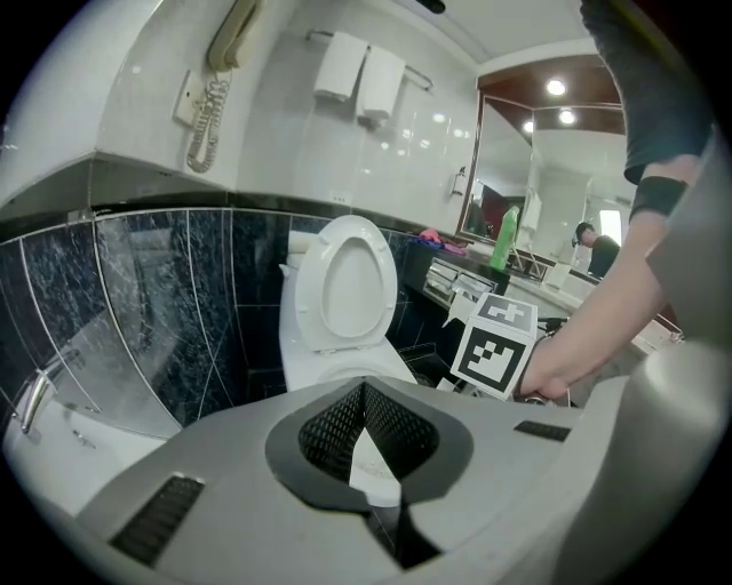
- I need to know if pixel (295, 153) is closer than 300mm to the camera.
- no
- Give the depth of pixel (423, 229) relative to the camera.
- 875mm
- What distance separates pixel (303, 312) from the camera?
- 486mm
- In terms of distance from the camera, does pixel (372, 182) exceed pixel (332, 318)?
- yes
- Guess how far pixel (469, 320) is from the lens.
- 148mm
- Estimate how far from the lens pixel (255, 288) is.
- 658mm
